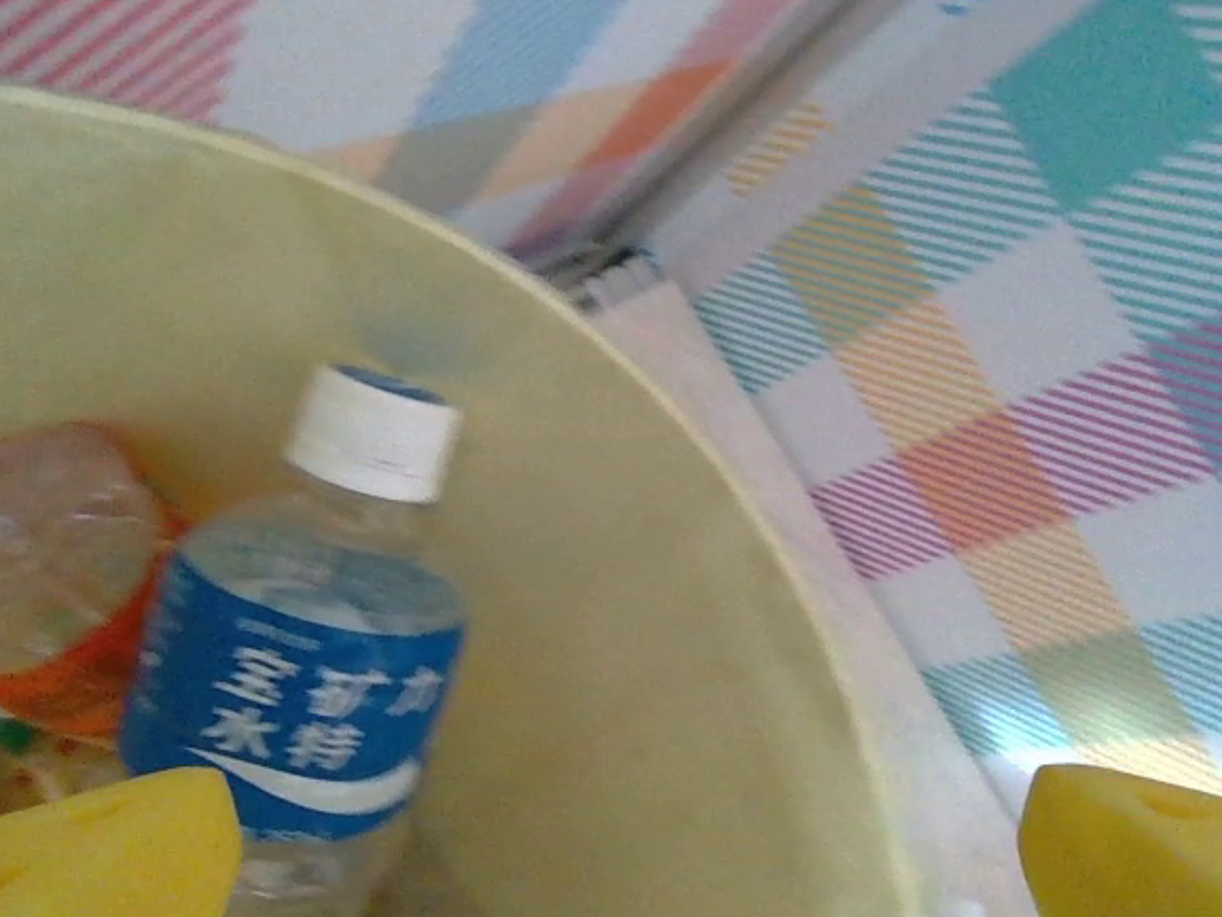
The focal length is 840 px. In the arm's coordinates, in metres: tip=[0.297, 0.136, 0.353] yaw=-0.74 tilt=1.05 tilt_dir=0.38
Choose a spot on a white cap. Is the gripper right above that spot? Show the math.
White cap: pixel (371, 435)
Where the gripper would land: (328, 843)
Error right in the image ~ -0.013 m (measured in the arm's xy plane; from this camera angle, the point appears right of the landing spot)
Error up in the image ~ 0.072 m
Image right, in the arm's axes = (cos(yaw), sin(yaw)) = (cos(-0.74), sin(-0.74)) = (0.738, -0.674)
Image up, in the arm's axes = (-sin(yaw), cos(yaw)) = (0.674, 0.738)
Move = error right * image right + error up * image up = -0.013 * (0.738, -0.674) + 0.072 * (0.674, 0.738) = (0.039, 0.062) m
Target = tip + move = (0.297, 0.136) + (0.039, 0.062) = (0.336, 0.198) m
Length of the move = sqrt(0.039**2 + 0.062**2) = 0.073 m
Lined up (within 0.02 m)? 0.073 >= 0.02, so no
